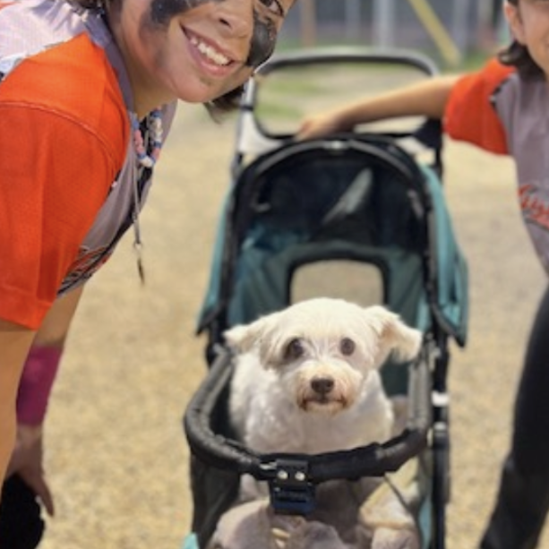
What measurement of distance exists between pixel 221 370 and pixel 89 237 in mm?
925

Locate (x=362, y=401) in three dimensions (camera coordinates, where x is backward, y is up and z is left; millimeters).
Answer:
(-2322, -310, -214)

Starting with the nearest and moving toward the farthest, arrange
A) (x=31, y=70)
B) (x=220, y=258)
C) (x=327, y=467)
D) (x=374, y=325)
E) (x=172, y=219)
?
(x=31, y=70)
(x=327, y=467)
(x=374, y=325)
(x=220, y=258)
(x=172, y=219)

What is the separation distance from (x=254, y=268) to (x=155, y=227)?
4.12 metres

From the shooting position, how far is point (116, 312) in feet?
18.4

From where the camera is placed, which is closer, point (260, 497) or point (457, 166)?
point (260, 497)

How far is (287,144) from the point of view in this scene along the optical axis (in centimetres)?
314

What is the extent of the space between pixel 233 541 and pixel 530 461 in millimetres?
1140

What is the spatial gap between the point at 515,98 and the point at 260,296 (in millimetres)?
1032

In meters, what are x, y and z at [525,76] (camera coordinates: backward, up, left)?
(-2.60, 0.55, -0.69)

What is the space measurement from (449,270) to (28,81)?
165 centimetres

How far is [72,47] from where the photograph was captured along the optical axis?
1480 mm

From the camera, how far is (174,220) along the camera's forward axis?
7.27 metres

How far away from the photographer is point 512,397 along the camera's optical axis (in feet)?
14.6

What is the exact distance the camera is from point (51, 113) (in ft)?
4.44

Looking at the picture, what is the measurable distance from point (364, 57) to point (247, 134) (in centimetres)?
54

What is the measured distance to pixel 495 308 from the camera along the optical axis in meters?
5.47

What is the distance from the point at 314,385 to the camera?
210cm

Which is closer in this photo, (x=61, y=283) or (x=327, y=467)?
(x=61, y=283)

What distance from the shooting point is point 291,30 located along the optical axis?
20.5 m

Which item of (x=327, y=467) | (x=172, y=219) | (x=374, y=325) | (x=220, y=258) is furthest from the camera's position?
(x=172, y=219)

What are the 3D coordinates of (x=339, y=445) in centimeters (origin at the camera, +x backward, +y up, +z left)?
(-230, -41, -16)

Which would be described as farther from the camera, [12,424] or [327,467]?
[327,467]
